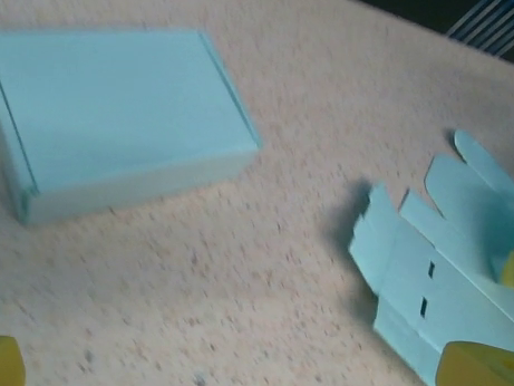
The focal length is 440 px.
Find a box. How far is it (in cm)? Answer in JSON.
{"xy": [107, 118], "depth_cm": 24.6}
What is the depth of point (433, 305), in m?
0.341
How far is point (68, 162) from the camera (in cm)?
22.5
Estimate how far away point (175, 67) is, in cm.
28.6
